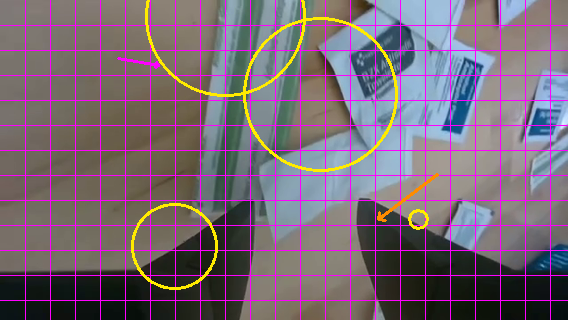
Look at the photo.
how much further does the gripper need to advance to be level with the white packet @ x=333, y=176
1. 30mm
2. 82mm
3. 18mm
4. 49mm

3.

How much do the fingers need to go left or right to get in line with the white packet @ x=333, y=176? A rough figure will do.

Right 12mm

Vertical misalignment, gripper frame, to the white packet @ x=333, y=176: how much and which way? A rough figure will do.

Up 6mm

